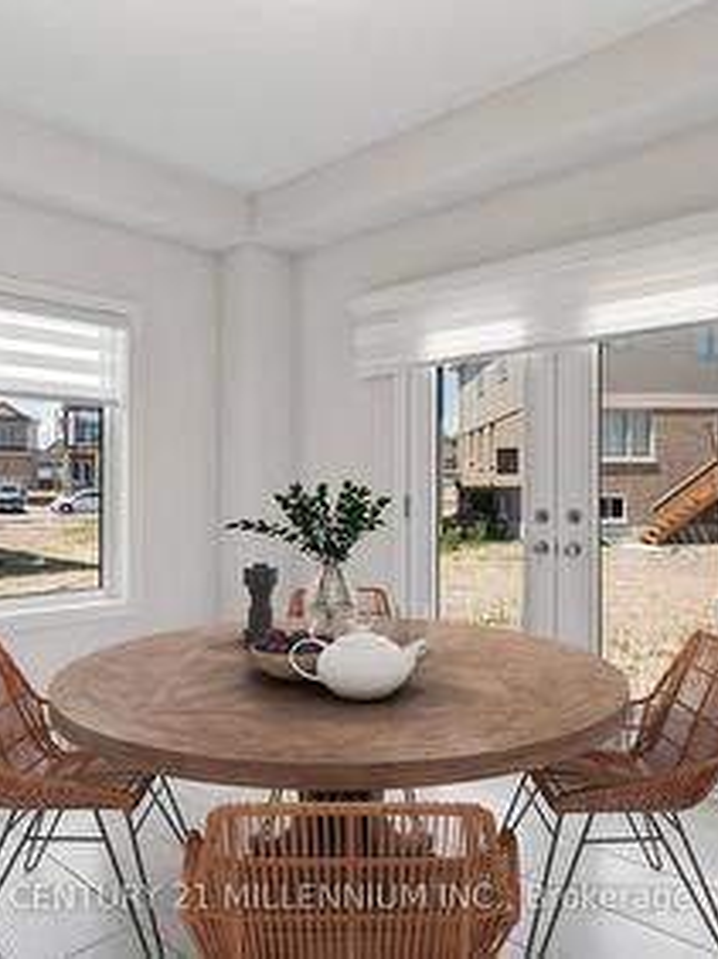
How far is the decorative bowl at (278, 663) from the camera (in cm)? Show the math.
Opposite edges: (248, 662), (316, 663)
True span ≈ 16.5 cm
Apparent span = sqrt((316 - 248)^2 + (663 - 662)^2) = 68 px
Focal length ≈ 790 px
Distance = focal length * true span / apparent span = 790 * 16.5 / 68 = 191.7 cm
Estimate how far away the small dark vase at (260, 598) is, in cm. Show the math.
Opposite edges: (260, 562), (260, 643)
True span ≈ 23.4 cm
Apparent span = 643 - 562 = 81 px
Distance = focal length * true span / apparent span = 790 * 23.4 / 81 = 228.2 cm
